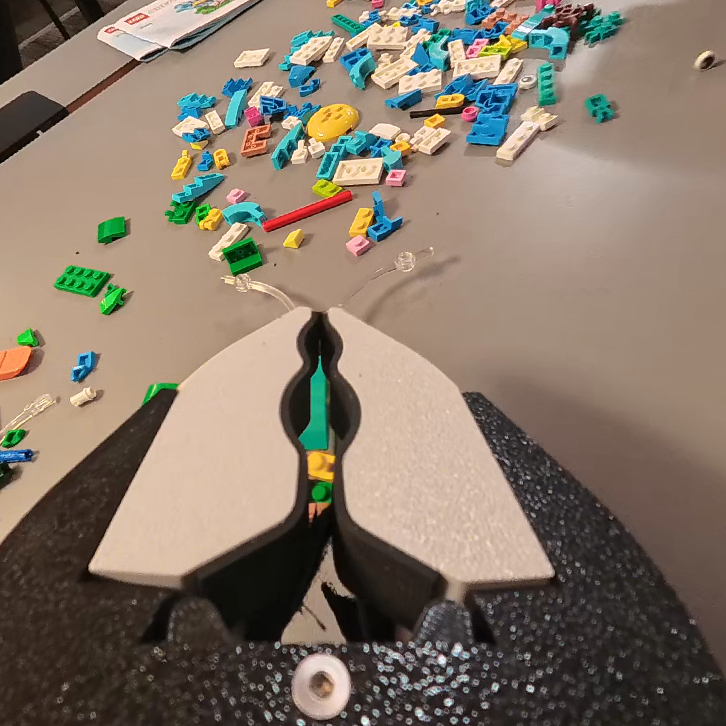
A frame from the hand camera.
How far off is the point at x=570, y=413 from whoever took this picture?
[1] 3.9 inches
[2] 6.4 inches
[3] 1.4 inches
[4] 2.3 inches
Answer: 2
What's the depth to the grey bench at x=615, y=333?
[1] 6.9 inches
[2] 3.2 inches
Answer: 1
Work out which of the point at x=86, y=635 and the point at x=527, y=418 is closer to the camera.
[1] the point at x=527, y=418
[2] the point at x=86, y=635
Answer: 2
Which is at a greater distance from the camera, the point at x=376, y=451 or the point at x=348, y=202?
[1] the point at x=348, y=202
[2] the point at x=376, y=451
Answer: 1
